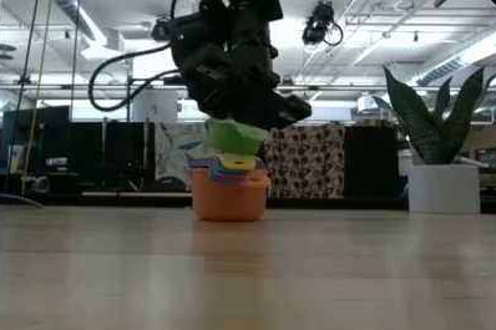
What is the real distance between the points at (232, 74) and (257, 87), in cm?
3.7
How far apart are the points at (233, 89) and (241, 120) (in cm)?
3.6
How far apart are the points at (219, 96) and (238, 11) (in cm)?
12.6
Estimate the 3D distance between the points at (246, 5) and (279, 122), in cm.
16.1
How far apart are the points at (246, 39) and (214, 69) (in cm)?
7.0
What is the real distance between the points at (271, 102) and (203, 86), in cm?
9.4
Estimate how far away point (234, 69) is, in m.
0.481
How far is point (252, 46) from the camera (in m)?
0.487
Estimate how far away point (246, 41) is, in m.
0.491
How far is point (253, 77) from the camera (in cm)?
46.8
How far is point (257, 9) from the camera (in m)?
0.518
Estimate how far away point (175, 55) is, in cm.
55.0
